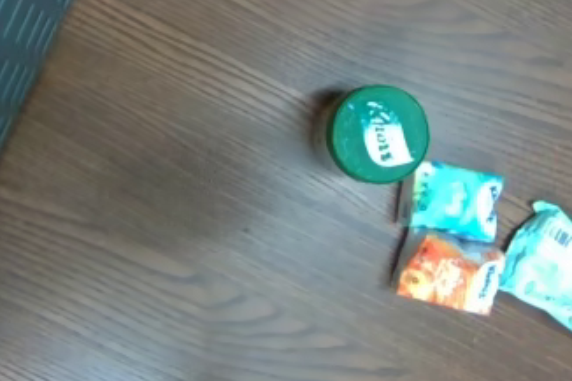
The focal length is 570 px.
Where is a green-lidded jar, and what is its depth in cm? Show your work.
Position in the image: (372, 134)
Opposite edges: (336, 166), (417, 101)
Apparent size = √((417 - 336)² + (166 - 101)²) = 104 px
Physical size ≈ 6.8 cm
Distance = focal length · physical size / apparent size = 570 · 6.8 / 104 = 37.3 cm
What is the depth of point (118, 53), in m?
0.444
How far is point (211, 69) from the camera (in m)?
0.450
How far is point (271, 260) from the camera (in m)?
0.449
